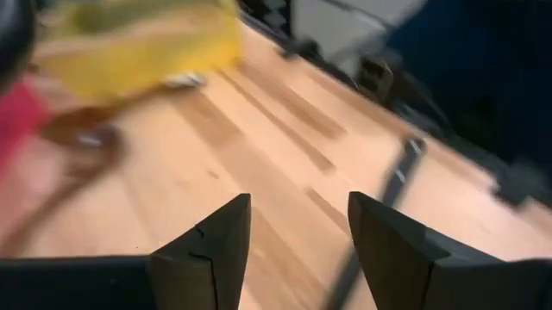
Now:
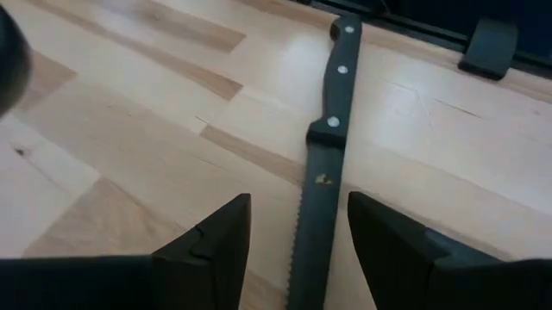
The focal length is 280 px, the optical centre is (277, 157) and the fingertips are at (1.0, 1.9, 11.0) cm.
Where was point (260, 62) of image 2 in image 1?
[351, 152]
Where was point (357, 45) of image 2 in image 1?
[418, 157]
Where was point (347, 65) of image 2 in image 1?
[405, 173]
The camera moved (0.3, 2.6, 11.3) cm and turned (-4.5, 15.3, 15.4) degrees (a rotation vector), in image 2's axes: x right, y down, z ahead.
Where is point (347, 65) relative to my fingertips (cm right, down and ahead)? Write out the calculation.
Same point in image 1: (405, 173)
Lens distortion: small
Corrected for the turn = (405, 173) rotated by (4.5, -15.3, -15.4) degrees = (321, 128)
Parallax in y = 128 − 65 = 63 px
Pixels from centre = 128 − 157 = -29 px
Depth = (focal length × move down − pixels from centre × move ahead) ÷ parallax = (280 × 2.6 − (-29) × 11.3) ÷ 63 = (728 − (-327.7)) ÷ 63 = 1055.7 ÷ 63 = 16.8 cm
Right of the camera = (x − centre x) × depth ÷ focal length = (347 − 277) × 16.8 ÷ 280 = 4.2 cm
Down from the camera = (y − centre y) × depth ÷ focal length = (65 − 157) × 16.8 ÷ 280 = -5.5 cm
Offset = (right, down, depth) − fingertips = (4.2, -5.5, 16.8) − (1.0, 1.9, 11.0) = (3.2, -7.4, 5.8) cm
Between the fingers? no
